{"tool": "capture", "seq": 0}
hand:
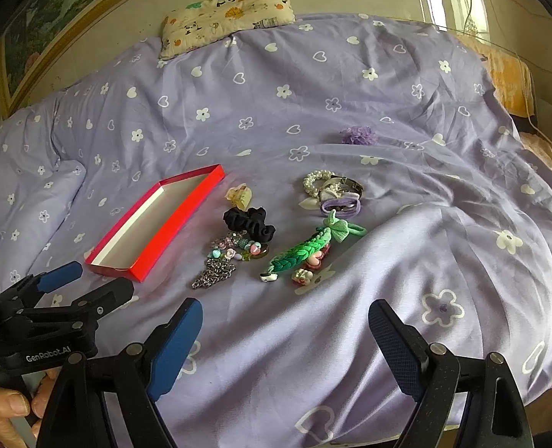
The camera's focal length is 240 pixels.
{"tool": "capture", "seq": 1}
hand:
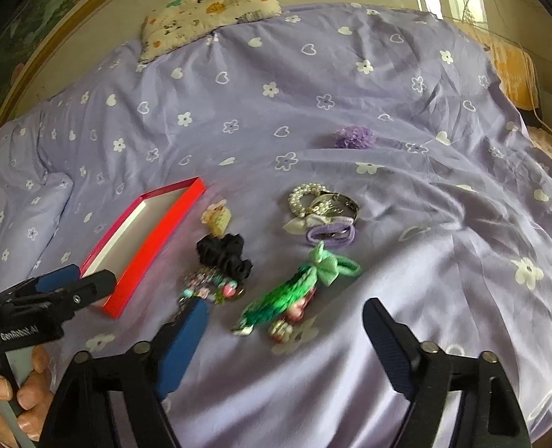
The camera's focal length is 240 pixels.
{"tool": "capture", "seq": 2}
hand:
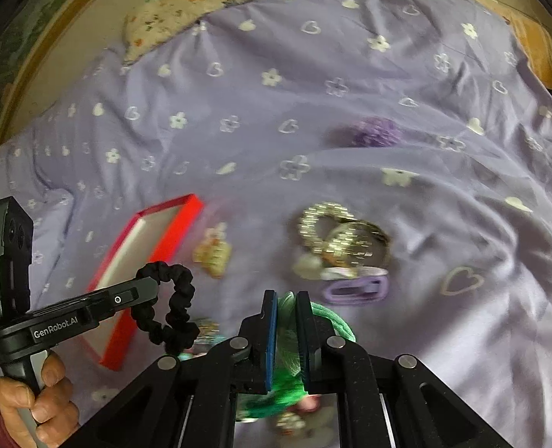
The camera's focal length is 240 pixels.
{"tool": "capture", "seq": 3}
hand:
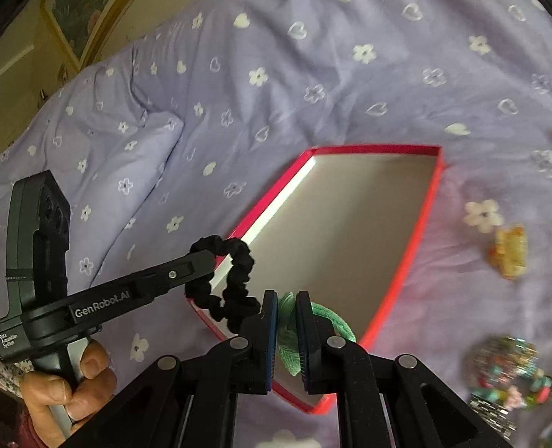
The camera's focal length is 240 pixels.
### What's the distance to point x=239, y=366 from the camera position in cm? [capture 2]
6.5 cm.

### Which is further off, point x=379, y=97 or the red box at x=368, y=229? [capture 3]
Point x=379, y=97.

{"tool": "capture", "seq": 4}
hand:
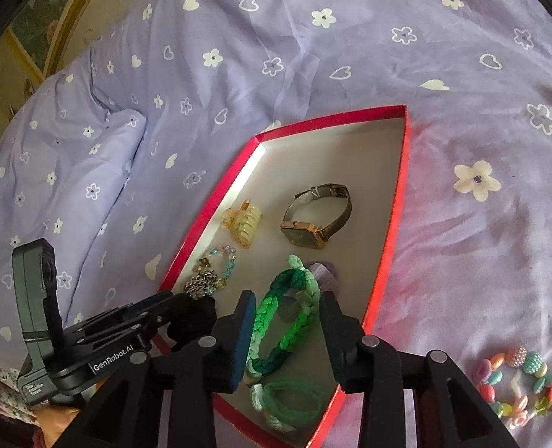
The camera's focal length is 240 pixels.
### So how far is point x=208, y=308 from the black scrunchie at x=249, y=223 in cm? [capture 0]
11.5 cm.

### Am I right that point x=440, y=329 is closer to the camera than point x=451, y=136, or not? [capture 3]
Yes.

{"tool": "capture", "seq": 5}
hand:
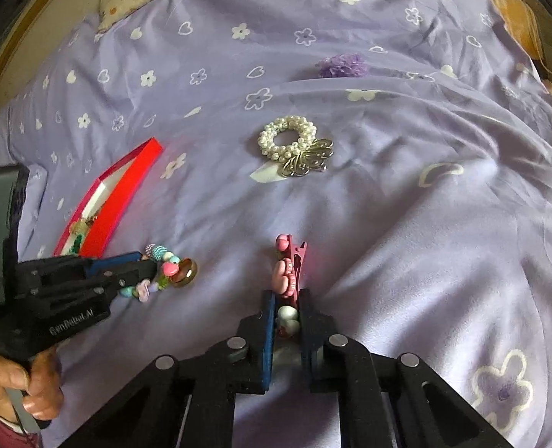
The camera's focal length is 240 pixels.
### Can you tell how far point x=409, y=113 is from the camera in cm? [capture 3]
29.8 cm.

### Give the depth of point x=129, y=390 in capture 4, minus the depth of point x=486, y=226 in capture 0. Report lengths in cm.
-15.0 cm.

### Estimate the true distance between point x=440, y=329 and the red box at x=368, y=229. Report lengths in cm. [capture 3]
12.4 cm.

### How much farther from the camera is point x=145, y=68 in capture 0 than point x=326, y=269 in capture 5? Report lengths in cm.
43.7 cm.

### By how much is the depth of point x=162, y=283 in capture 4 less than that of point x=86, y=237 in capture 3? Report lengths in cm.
23.9 cm.

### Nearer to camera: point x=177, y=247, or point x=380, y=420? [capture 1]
Point x=380, y=420.

